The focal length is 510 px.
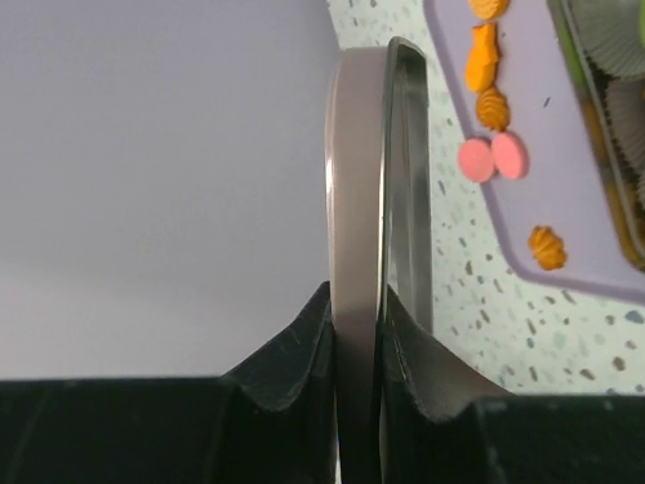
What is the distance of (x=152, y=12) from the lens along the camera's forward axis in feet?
2.568

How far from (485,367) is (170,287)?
52.7cm

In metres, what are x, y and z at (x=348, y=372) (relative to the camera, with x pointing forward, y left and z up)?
(0.106, -0.006, -0.027)

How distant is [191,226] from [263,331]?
231mm

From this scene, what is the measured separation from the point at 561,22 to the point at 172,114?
67.2cm

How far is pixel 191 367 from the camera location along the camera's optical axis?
92.2 cm

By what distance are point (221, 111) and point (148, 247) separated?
0.252 m

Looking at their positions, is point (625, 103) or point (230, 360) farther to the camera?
point (230, 360)

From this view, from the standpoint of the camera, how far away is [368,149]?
0.327 feet

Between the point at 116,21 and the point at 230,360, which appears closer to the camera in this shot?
the point at 116,21

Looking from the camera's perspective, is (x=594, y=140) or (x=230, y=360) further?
(x=230, y=360)

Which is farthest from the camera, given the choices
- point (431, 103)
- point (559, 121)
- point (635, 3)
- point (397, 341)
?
point (431, 103)

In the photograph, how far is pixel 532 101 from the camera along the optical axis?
39.3 centimetres

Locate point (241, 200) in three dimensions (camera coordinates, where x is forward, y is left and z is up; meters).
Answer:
(0.879, 0.136, 0.071)

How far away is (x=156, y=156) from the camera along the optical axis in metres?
0.830

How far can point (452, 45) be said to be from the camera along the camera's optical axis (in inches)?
18.86

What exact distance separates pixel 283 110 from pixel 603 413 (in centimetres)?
86.7

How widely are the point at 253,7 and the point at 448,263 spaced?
512 mm

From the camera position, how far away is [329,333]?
0.337 ft

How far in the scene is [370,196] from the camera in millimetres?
100

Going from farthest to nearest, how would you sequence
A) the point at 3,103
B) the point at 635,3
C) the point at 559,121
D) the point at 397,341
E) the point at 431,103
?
the point at 3,103, the point at 431,103, the point at 559,121, the point at 635,3, the point at 397,341

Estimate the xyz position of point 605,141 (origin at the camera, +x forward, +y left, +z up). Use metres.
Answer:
(0.275, -0.161, 0.057)

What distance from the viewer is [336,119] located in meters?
0.102
